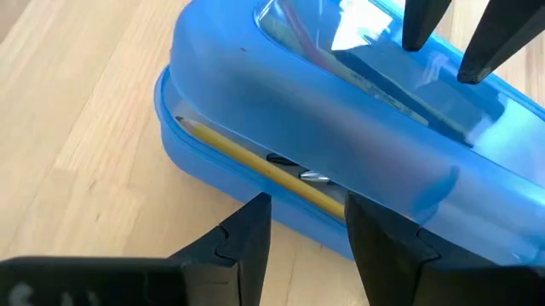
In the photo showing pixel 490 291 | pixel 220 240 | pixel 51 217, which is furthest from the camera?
pixel 51 217

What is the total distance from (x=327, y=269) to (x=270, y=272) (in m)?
0.037

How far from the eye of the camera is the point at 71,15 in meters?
0.155

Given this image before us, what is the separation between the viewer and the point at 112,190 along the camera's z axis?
0.141m

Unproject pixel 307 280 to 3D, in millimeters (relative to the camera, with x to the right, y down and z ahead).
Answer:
(19, 74, 163)

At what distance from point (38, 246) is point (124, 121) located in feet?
0.233

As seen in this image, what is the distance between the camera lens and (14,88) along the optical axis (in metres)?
0.138

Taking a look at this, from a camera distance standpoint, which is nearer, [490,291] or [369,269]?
[490,291]

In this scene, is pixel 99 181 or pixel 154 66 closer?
pixel 99 181

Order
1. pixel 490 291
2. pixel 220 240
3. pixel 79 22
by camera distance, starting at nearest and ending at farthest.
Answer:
pixel 490 291
pixel 220 240
pixel 79 22

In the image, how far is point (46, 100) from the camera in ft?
0.463

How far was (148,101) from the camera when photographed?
15.7 cm

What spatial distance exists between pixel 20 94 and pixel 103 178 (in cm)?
5.9

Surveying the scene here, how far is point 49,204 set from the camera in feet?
0.432

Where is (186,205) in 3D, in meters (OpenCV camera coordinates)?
(-0.049, 0.027, 0.151)

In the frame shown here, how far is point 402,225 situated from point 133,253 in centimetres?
12.7

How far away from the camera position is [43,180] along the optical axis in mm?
133

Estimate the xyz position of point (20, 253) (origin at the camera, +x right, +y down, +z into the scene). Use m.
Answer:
(-0.116, 0.044, 0.124)

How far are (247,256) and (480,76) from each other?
5.72 inches

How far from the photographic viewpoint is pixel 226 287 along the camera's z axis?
0.168ft

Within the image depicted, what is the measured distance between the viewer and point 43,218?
0.129 metres

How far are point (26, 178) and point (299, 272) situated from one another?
0.149 metres

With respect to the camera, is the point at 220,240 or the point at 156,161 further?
the point at 156,161
